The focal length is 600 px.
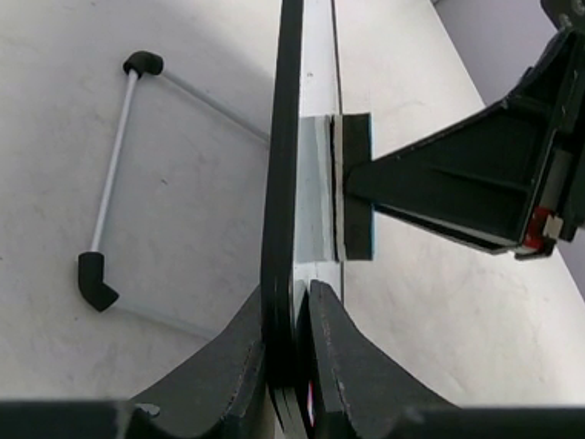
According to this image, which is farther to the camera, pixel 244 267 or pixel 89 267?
pixel 244 267

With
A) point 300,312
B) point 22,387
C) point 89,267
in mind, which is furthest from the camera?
point 89,267

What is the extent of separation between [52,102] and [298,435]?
22.5 cm

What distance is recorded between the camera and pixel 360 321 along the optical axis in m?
0.383

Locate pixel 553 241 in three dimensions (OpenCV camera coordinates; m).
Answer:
(0.114, 0.010, 0.261)

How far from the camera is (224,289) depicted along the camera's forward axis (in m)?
0.314

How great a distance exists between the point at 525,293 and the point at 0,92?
1.691 feet

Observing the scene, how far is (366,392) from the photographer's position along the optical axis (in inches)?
3.15

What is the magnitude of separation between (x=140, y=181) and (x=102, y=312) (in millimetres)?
77

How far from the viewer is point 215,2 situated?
437 mm

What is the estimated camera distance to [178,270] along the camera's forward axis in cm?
29.8

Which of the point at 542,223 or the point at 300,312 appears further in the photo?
the point at 542,223

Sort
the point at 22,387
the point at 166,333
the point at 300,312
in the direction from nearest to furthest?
1. the point at 300,312
2. the point at 22,387
3. the point at 166,333

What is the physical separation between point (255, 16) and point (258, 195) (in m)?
0.173

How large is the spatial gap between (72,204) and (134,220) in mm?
31

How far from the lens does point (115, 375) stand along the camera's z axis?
0.249 meters

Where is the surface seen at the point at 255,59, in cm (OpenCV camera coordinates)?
(-2.7, -11.6, 43.9)

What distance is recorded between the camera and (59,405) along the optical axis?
0.035 m

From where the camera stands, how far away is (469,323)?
1.601ft

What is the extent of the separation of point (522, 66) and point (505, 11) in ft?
0.264

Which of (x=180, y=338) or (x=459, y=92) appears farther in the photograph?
(x=459, y=92)

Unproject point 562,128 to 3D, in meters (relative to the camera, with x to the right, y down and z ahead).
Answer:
(0.117, -0.040, 0.259)

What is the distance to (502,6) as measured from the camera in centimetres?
82.6
